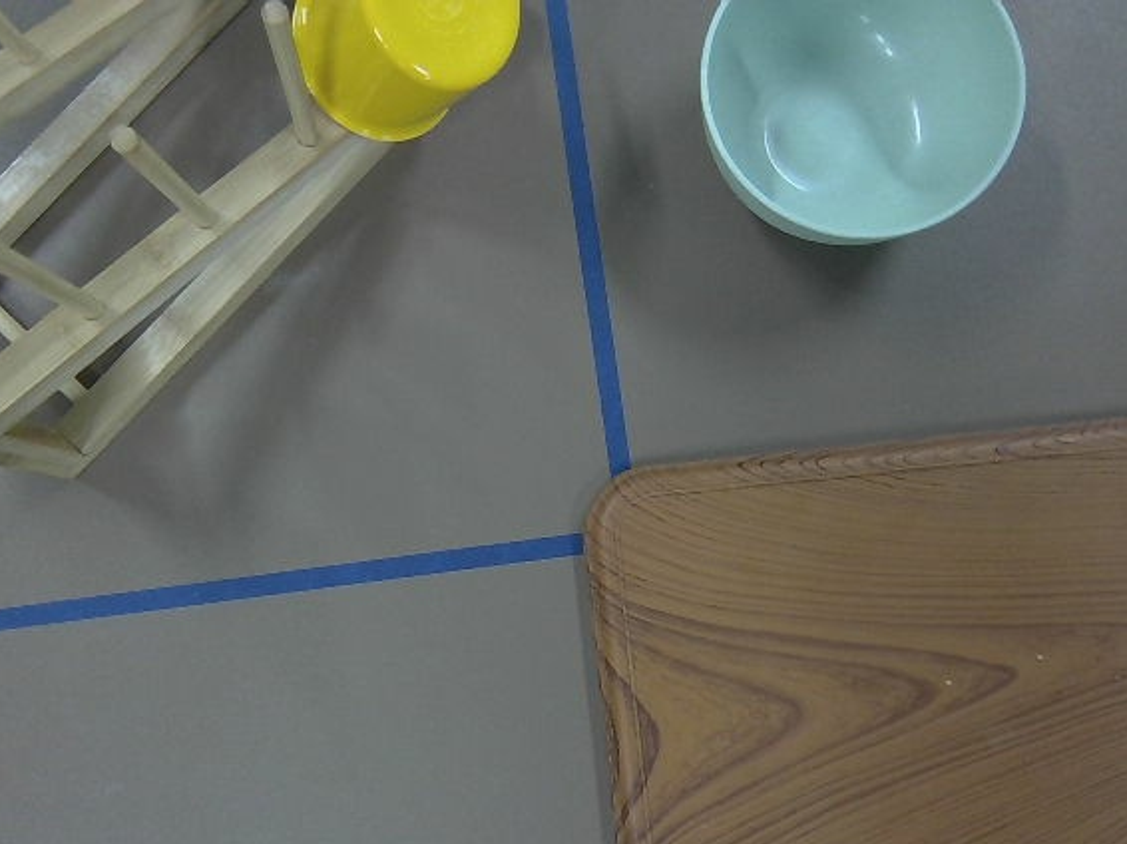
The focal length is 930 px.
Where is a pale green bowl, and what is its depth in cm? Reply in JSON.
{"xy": [863, 108], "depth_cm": 43.6}
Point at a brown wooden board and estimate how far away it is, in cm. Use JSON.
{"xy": [867, 675], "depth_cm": 41.2}
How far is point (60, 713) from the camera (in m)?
0.431
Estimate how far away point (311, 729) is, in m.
0.428
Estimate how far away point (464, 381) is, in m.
0.438
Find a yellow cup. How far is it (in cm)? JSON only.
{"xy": [407, 62], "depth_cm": 33.9}
